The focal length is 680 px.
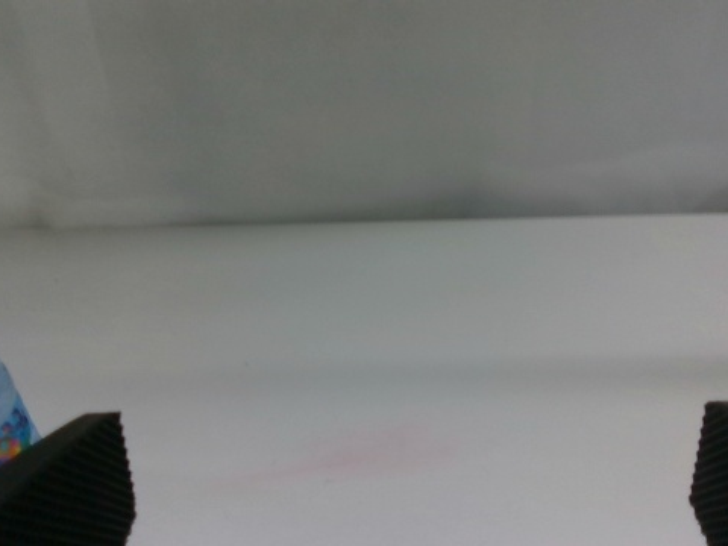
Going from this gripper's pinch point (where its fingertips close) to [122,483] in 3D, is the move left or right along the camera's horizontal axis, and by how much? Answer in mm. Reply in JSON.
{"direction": "left", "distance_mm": 51}

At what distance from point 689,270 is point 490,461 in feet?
0.785

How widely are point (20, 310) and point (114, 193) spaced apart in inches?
5.37

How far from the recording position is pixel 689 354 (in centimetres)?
41.4

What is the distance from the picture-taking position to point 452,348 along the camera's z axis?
438 mm

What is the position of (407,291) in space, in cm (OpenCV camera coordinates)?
(3.2, 1.4, 50.0)

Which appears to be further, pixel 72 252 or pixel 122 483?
pixel 72 252

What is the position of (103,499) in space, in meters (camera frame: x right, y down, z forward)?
(-0.041, 0.036, 0.110)

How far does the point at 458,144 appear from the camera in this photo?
0.568 metres

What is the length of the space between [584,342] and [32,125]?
1.539 feet

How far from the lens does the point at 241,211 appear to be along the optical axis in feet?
2.015

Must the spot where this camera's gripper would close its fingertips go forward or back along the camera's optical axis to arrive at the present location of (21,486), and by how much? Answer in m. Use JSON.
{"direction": "back", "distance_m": 0.027}

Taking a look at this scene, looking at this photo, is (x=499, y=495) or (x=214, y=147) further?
(x=214, y=147)

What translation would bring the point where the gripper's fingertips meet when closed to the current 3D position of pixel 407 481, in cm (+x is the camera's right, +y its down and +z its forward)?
(1.2, 7.4, 23.3)

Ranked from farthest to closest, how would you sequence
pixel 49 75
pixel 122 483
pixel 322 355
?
pixel 49 75
pixel 322 355
pixel 122 483

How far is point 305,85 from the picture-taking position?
1.792ft

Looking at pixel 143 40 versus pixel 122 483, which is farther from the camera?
pixel 143 40

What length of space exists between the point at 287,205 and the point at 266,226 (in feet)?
0.087

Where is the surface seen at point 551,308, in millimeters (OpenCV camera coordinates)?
(128, 24, 464)

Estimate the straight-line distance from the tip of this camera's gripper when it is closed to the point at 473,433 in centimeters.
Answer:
26.6

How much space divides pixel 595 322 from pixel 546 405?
0.298 ft

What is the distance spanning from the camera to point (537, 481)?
34.2 cm

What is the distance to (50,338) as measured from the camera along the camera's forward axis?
48.5 cm

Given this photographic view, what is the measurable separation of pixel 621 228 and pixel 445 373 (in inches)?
9.09

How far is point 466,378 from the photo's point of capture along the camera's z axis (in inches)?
16.22

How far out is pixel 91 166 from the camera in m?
0.596

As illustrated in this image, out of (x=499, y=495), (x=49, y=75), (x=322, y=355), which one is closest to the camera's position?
(x=499, y=495)
